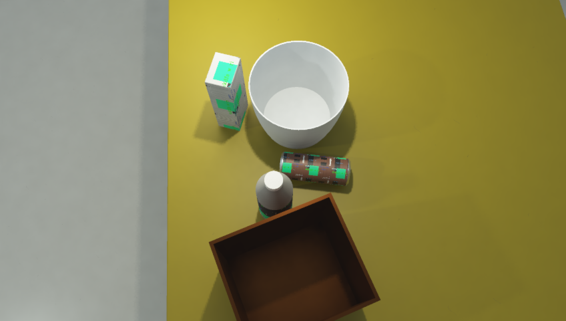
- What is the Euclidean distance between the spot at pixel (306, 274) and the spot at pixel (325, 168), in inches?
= 7.8
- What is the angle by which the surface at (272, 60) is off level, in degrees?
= 85
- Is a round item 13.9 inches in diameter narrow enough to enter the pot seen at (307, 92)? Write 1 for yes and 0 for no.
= 0
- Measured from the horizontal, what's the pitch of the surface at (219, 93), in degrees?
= 90
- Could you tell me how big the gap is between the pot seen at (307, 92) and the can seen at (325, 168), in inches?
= 0.5
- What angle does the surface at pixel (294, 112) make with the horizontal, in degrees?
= 0
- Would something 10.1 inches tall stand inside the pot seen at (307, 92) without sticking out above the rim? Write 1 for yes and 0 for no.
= 0
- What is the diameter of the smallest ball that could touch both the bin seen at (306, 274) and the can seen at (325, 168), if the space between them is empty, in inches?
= 2.5
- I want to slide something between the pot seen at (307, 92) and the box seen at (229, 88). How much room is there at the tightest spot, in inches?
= 0.6
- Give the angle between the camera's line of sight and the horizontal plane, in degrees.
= 70
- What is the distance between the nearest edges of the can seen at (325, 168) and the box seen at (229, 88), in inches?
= 4.2
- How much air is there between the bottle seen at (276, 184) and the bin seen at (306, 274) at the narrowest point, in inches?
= 0.9
